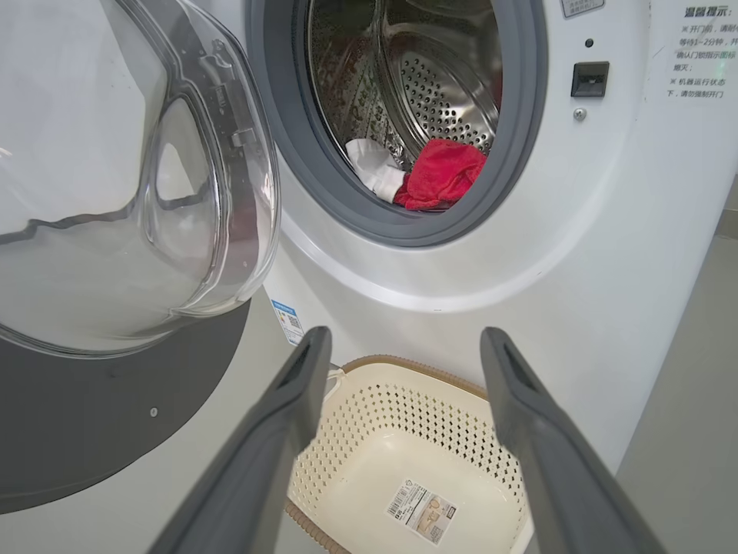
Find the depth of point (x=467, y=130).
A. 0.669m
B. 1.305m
A. 0.669m
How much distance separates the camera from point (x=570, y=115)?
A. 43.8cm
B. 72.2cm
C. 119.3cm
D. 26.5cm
D. 26.5cm
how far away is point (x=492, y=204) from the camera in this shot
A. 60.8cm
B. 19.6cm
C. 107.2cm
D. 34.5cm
D. 34.5cm
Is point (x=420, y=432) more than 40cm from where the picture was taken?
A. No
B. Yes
B. Yes
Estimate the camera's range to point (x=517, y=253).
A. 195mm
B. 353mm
B. 353mm
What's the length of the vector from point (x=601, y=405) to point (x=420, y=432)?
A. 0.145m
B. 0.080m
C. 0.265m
C. 0.265m
